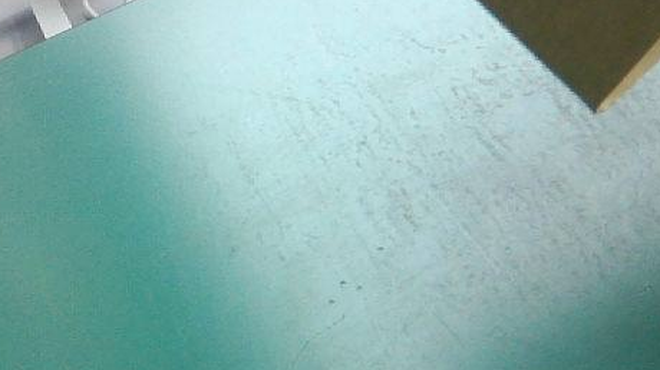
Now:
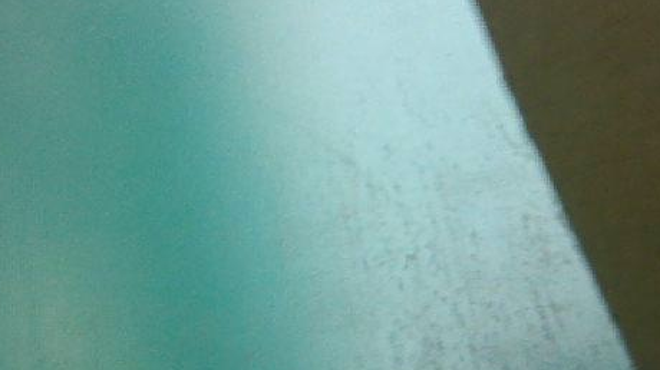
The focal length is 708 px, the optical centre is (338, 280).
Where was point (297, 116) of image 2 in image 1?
[238, 83]
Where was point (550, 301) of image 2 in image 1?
[493, 135]
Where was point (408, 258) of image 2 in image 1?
[359, 144]
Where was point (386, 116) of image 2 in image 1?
[315, 61]
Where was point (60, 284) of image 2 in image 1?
[48, 253]
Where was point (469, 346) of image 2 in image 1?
[431, 185]
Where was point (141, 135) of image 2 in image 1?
[103, 134]
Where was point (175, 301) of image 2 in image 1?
[157, 234]
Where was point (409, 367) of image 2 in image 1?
[381, 215]
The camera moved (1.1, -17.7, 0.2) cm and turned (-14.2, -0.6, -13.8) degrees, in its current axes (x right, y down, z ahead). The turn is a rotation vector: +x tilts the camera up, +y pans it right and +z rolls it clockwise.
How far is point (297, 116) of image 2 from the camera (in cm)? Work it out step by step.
Match in image 1: (238, 83)
Lens distortion: small
With the camera's turn undone = (238, 83) rotated by (14.2, 0.6, 13.8) degrees = (313, -143)
Parallax in y = -143 - 116 = -259 px
Pixels from centre = -143 - 280 = -423 px
Depth = (focal length · move down - pixels from centre · move ahead) / parallax = (708 · (-17.7) - (-423) · 0.2) / (-259) = (-12531.6 - (-84.6)) / (-259) = -12447 / (-259) = 48.1 cm
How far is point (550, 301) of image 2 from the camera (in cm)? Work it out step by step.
Match in image 1: (493, 135)
Lens distortion: small
With the camera's turn undone = (493, 135) rotated by (14.2, 0.6, 13.8) degrees = (568, -13)
Parallax in y = -13 - 301 = -314 px
Pixels from centre = -13 - 280 = -293 px
Depth = (focal length · move down - pixels from centre · move ahead) / parallax = (708 · (-17.7) - (-293) · 0.2) / (-314) = (-12531.6 - (-58.6)) / (-314) = -12473 / (-314) = 39.7 cm
